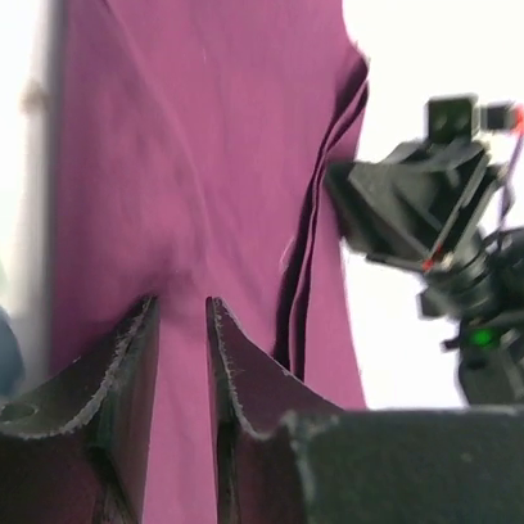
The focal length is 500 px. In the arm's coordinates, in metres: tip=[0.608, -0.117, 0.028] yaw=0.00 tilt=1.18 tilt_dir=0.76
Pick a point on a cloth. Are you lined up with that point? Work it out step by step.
Cloth: pixel (215, 73)
Where the gripper would land, going straight down: (152, 296)
Gap right in the image ≈ 0.051 m
Gap up in the image ≈ 0.073 m
Image right, in the arm's axes = (cos(yaw), sin(yaw)) = (cos(0.00), sin(0.00)) = (1.000, 0.000)
Image up, in the arm's axes = (-sin(yaw), cos(yaw)) = (0.000, 1.000)
Move = gap right × image right + gap up × image up = 0.051 × (1.000, 0.000) + 0.073 × (0.000, 1.000) = (0.051, 0.073) m
Goal = tip + move = (0.608, -0.117) + (0.051, 0.073) = (0.659, -0.044) m
Distance to move = √(0.051² + 0.073²) = 0.089 m
Lined up (within 0.02 m)? 0.089 ≥ 0.02, so no
